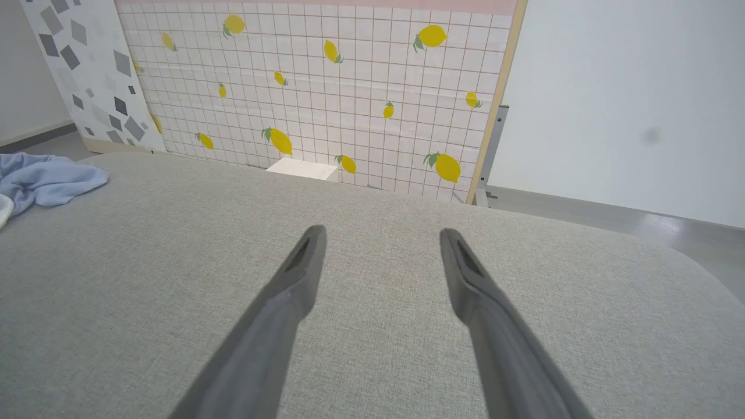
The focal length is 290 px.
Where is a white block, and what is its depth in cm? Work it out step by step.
Position in the image: (304, 167)
Opposite edges: (274, 164), (338, 174)
Size in the image = √((338 − 274)² + (174 − 164)²) = 65 px
Physical size ≈ 23.8 cm
Depth = focal length × physical size / size in the image = 290 × 23.8 / 65 = 106.2 cm
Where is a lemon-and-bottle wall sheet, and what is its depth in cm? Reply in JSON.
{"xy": [327, 83], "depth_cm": 87.9}
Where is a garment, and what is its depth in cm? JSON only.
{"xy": [58, 178], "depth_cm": 38.5}
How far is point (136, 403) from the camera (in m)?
0.190
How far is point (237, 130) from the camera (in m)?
1.059
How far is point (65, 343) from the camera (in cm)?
21.9
